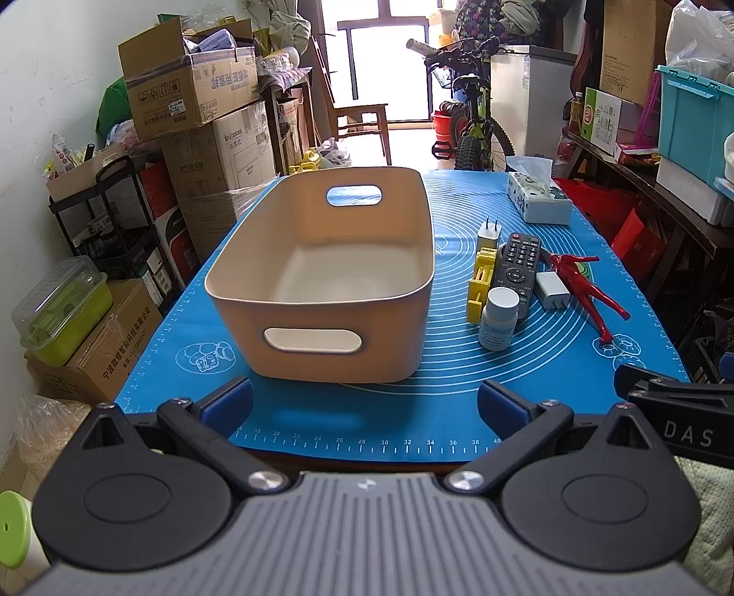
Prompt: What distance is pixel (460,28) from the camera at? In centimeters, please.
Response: roughly 159 centimeters

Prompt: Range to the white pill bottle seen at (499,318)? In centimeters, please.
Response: roughly 31 centimeters

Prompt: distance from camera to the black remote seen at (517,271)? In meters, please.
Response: roughly 0.39 meters

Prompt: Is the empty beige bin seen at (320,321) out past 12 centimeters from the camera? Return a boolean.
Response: true

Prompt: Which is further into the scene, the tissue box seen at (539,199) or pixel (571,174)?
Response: pixel (571,174)

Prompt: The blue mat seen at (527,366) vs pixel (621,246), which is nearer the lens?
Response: the blue mat seen at (527,366)

